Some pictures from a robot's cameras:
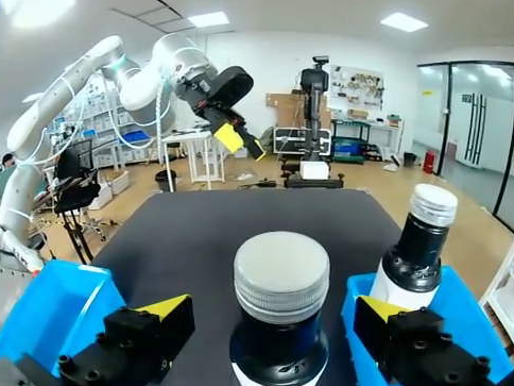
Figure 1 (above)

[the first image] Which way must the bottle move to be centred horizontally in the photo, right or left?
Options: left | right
left
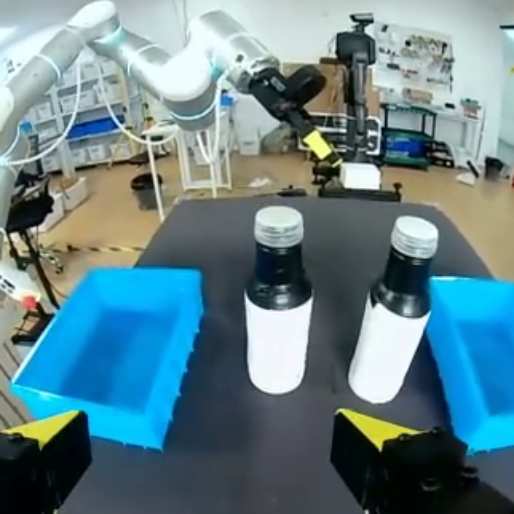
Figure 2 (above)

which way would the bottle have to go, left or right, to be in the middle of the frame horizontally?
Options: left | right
left
